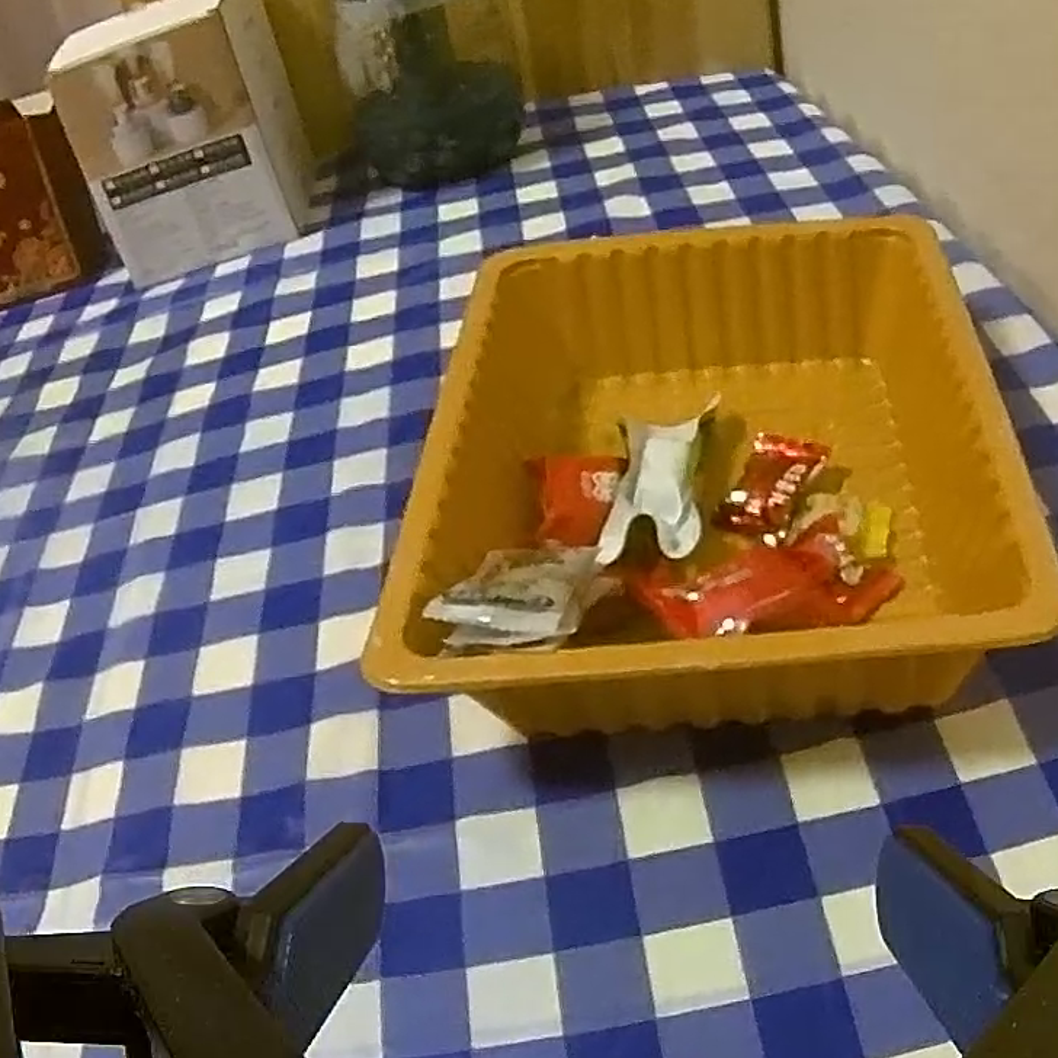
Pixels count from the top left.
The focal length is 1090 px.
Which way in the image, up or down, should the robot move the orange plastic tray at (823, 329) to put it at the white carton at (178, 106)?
Up
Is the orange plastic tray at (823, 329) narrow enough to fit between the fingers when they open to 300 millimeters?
Yes
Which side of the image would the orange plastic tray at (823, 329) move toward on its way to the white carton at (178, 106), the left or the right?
Left
